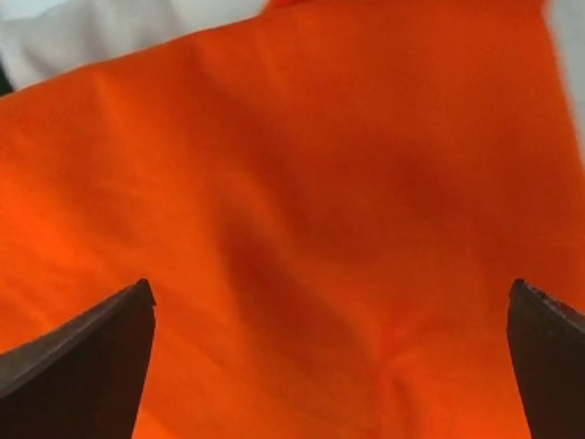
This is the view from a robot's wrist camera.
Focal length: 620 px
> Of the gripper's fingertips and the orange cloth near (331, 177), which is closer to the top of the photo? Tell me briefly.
The orange cloth near (331, 177) is nearer the top of the photo than the gripper's fingertips.
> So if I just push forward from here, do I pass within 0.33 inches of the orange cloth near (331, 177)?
no
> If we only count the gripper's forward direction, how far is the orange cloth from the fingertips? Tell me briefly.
It's 2.3 inches.
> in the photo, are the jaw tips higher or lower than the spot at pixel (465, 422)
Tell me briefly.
In the photo, the jaw tips appear higher than the spot at pixel (465, 422).
